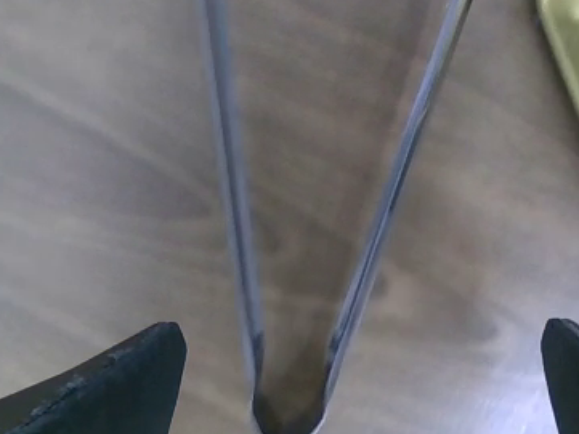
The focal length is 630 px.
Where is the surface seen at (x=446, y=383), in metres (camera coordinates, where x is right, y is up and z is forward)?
(0.047, -0.050, 0.182)

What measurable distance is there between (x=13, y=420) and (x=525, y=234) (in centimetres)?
13.9

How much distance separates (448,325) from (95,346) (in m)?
0.106

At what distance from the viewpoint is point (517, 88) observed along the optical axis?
0.574 feet

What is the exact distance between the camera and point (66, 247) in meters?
0.192

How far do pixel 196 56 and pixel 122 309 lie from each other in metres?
0.077

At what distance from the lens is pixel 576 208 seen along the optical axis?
0.175 m

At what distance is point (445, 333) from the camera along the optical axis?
7.14 inches

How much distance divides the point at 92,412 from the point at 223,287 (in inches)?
3.29

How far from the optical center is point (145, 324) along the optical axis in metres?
0.191

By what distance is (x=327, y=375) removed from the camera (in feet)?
0.610

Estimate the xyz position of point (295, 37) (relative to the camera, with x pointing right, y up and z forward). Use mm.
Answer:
(2, 50, 181)

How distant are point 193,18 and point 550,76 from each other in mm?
102

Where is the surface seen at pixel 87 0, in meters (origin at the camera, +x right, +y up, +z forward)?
(-0.056, 0.060, 0.187)

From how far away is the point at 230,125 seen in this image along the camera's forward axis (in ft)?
0.606

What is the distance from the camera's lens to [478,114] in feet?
0.580

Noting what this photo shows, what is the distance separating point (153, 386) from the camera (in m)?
0.134

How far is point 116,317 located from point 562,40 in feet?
0.499
